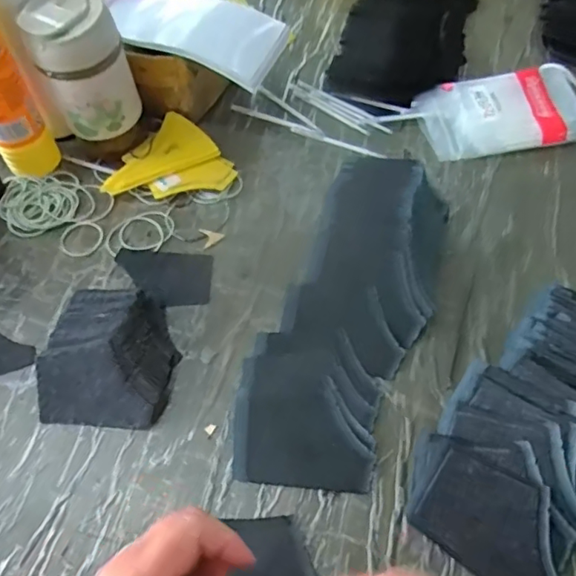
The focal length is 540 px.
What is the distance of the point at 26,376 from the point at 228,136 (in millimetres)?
324

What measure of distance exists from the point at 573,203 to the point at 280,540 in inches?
16.41

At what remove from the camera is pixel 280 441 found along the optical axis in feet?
1.36

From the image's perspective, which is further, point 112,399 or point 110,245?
point 110,245

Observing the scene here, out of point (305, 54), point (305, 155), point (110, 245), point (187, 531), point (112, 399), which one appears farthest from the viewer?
point (305, 54)

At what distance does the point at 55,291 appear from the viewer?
1.665 ft

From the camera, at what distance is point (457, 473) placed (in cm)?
38.4

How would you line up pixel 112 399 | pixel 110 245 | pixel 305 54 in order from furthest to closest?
pixel 305 54 → pixel 110 245 → pixel 112 399

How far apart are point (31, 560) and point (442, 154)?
0.51 metres

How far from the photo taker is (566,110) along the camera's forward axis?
0.57m

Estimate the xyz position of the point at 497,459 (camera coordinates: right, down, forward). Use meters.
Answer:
(0.147, 0.120, 0.381)

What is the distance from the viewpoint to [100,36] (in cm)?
49.0

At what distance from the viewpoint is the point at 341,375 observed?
17.47 inches

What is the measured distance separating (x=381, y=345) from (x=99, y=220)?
306mm

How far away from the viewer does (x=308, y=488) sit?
0.40 metres

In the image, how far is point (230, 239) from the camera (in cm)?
53.4

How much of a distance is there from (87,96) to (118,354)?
0.25 meters

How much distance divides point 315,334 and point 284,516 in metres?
0.15

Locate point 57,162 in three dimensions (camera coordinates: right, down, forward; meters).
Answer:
(-0.255, -0.139, 0.604)

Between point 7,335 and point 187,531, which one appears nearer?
point 187,531

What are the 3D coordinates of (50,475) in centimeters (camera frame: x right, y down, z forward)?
(-17.9, 14.2, 41.2)

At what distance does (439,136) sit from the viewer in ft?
1.87

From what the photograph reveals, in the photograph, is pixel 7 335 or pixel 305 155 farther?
pixel 305 155
